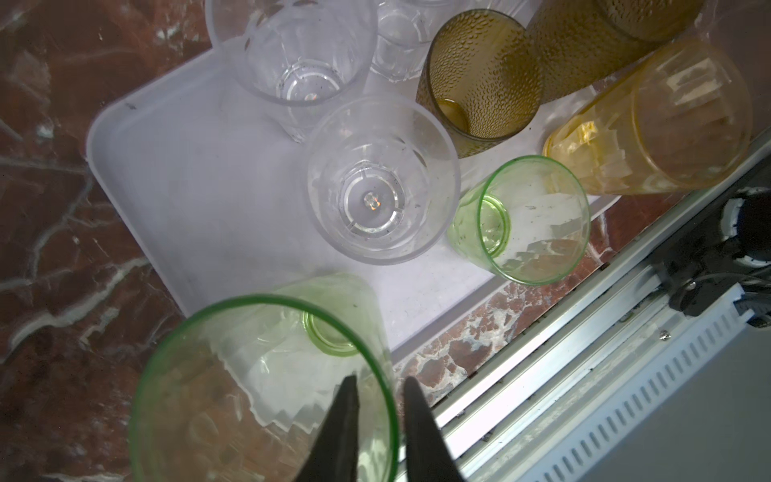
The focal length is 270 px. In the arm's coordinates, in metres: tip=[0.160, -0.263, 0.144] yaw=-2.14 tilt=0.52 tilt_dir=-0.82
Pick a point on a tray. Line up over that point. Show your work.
Tray: pixel (194, 163)
Going straight down, the gripper lands at: (381, 396)
Gap right in the picture ~ -0.129 m
Gap up in the picture ~ 0.112 m
Picture right, in the arm's axes = (cos(yaw), sin(yaw)) = (cos(-2.14), sin(-2.14)) = (-0.539, -0.842)
Picture up, in the arm's axes = (-sin(yaw), cos(yaw)) = (0.842, -0.539)
Move = gap right * picture right + gap up * picture up = -0.129 * (-0.539, -0.842) + 0.112 * (0.842, -0.539) = (0.164, 0.048) m
New position = tip + move = (0.160, -0.263) + (0.164, 0.048) = (0.324, -0.215) m
Length of the move = sqrt(0.164**2 + 0.048**2) = 0.171 m
Lined up before the move (within 0.02 m)? 0.171 >= 0.02, so no
